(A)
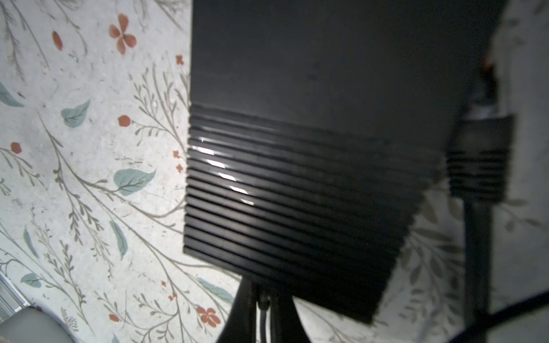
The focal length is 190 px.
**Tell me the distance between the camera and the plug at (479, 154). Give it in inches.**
2.1

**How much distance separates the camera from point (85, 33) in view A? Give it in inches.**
3.6

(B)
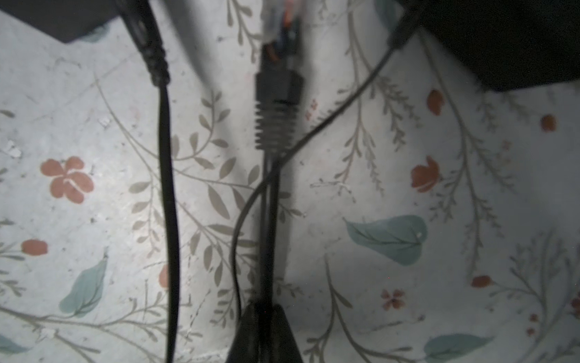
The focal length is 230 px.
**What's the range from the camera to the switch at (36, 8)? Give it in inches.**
1.9

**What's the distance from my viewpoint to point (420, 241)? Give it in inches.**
3.9

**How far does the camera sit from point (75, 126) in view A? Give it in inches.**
4.3

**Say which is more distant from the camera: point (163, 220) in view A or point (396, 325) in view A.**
point (163, 220) in view A

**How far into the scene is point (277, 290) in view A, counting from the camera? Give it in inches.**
2.5

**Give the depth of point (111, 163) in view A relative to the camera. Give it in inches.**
4.2

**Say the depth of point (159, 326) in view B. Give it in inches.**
3.5

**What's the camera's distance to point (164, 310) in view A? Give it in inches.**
5.1

